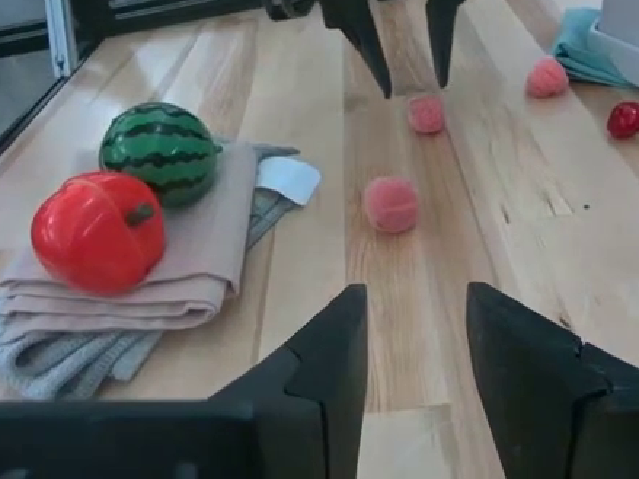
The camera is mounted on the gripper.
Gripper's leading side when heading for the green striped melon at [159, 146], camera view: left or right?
Left.

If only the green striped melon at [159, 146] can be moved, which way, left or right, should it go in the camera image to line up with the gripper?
Right.

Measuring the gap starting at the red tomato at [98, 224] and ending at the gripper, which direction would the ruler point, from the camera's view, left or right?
Right.

